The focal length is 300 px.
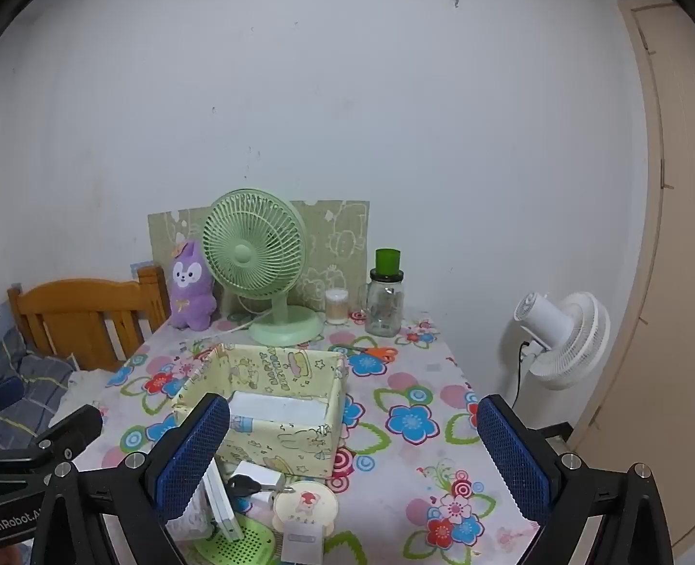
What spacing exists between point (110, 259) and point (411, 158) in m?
0.893

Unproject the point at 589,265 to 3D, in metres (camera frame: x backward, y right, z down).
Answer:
(-0.774, 0.827, -0.082)

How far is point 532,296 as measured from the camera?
25.88 inches

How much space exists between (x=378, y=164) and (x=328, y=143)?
0.423ft

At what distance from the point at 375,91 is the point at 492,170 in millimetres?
357

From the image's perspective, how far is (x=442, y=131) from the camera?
0.646 meters

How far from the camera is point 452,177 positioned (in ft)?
2.244

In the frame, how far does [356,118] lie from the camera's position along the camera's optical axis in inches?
24.81

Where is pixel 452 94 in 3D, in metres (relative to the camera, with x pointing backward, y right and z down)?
(-0.610, 0.258, -0.483)

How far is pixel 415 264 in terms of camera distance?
753 mm

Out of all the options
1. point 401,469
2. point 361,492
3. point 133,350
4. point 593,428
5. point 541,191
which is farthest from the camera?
point 593,428

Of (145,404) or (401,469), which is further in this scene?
(145,404)

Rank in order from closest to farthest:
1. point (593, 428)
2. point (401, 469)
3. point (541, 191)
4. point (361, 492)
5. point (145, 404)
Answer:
point (361, 492)
point (401, 469)
point (145, 404)
point (541, 191)
point (593, 428)

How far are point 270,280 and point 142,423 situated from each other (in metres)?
0.340

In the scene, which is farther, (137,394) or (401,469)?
(137,394)

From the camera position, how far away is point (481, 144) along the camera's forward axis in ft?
2.154

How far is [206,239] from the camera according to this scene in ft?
1.713

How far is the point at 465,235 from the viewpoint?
2.406ft

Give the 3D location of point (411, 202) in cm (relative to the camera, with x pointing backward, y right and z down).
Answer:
(-70.3, 15.5, -19.8)

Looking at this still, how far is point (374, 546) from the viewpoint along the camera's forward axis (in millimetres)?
215

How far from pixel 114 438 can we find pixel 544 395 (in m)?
1.377

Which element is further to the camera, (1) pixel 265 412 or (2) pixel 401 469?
(1) pixel 265 412

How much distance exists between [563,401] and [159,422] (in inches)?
56.82
